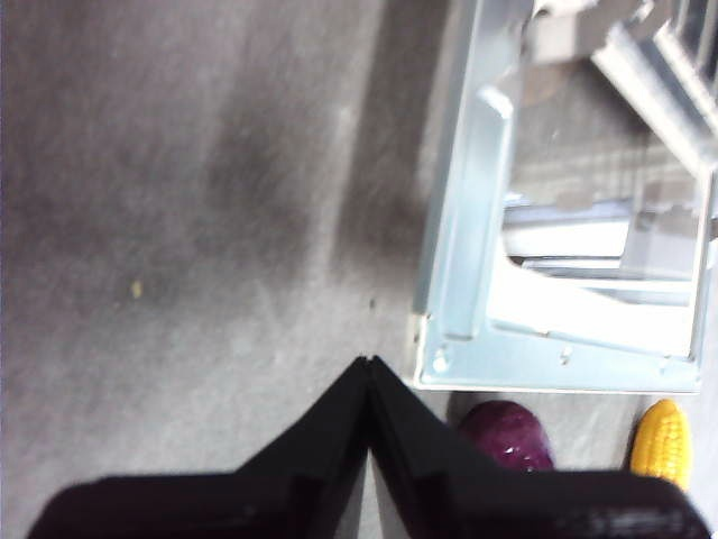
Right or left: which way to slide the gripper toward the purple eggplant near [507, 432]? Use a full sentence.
The purple eggplant near [507, 432] lies to the gripper's right.
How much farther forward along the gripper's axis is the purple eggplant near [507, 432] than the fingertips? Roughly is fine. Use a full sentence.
Measured along the approach axis, the fingertips are short of the purple eggplant near [507, 432] by 7 centimetres.
